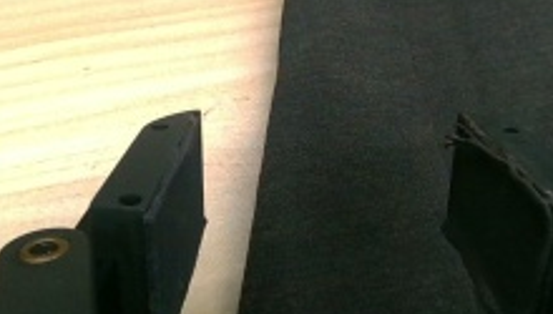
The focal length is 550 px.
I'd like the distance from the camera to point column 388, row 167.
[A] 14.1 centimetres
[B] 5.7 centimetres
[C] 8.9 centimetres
A
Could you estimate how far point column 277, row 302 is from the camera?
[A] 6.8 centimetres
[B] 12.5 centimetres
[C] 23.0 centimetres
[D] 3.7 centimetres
B
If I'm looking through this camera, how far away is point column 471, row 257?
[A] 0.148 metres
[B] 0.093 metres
B
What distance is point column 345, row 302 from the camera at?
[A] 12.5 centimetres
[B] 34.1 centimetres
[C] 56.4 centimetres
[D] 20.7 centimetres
A
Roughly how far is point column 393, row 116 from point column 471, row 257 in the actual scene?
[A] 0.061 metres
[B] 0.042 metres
A
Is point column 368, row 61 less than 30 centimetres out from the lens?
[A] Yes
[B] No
A
